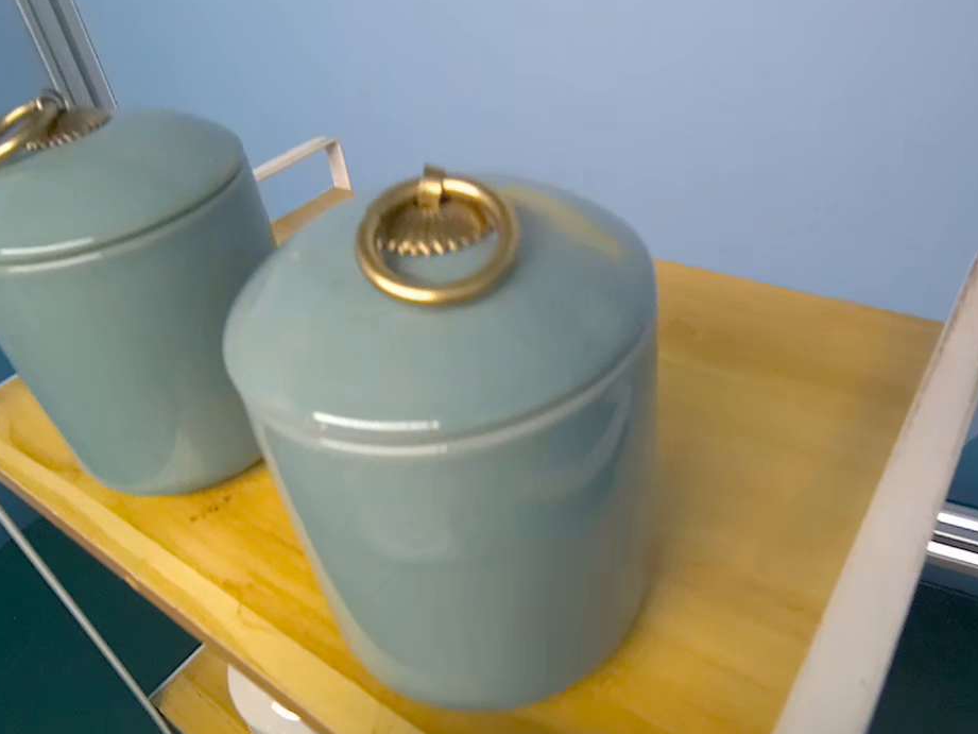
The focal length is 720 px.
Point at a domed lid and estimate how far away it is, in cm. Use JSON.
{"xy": [81, 180], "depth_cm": 16.3}
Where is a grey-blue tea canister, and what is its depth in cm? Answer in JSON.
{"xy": [442, 334], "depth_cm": 10.2}
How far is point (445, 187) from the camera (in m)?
0.111
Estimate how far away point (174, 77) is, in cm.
62.9
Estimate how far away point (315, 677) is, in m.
0.157
